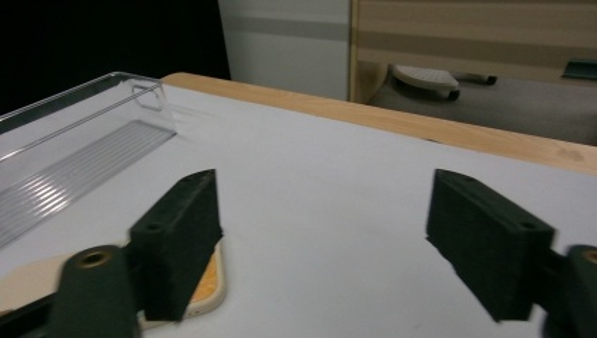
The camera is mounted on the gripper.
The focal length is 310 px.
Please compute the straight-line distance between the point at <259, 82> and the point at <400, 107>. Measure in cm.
It's about 82.3 centimeters.

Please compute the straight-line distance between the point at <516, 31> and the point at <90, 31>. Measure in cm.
It's about 150.0 centimeters.

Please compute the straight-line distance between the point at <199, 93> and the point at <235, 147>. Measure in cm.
It's about 19.8 centimeters.

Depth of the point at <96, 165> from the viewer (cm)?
Somewhere near 35.2 centimeters.

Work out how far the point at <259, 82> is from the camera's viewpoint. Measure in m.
I'd estimate 1.807 meters.

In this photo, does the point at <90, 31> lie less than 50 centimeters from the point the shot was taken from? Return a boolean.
false

